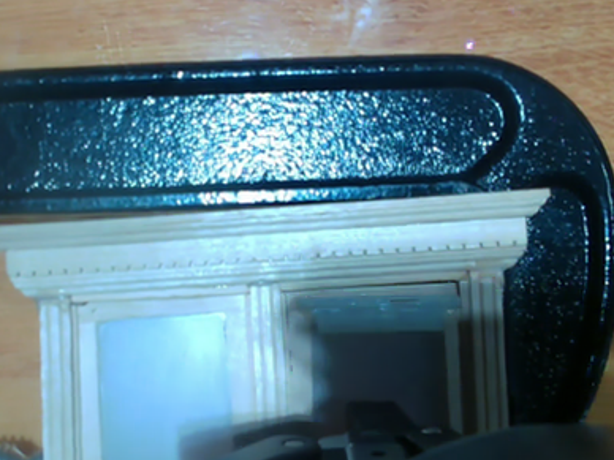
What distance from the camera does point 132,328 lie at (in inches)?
8.41

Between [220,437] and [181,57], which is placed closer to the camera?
[220,437]

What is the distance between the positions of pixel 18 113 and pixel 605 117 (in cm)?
18.7

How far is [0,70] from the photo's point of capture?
0.723 ft

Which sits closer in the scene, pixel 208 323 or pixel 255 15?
pixel 208 323

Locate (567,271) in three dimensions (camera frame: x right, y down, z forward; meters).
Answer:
(0.079, 0.013, 0.226)

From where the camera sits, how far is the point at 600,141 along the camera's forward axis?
225mm

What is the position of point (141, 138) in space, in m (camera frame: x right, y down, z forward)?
(-0.052, -0.029, 0.221)

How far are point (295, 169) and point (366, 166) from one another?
22mm

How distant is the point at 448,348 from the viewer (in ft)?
0.713

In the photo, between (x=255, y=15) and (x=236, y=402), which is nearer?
(x=236, y=402)

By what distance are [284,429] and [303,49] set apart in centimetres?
12.1

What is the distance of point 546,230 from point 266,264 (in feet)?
0.285

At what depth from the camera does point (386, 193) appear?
221 millimetres

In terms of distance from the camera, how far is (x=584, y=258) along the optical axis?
22.6 centimetres

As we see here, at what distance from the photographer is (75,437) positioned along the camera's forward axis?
210 millimetres

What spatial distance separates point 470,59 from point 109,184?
0.117 m

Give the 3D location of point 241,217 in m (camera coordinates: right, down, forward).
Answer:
(-0.019, -0.004, 0.206)

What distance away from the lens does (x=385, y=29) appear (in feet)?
0.779

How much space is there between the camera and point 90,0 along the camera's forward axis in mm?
234

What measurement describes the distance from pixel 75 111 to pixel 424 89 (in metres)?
0.108
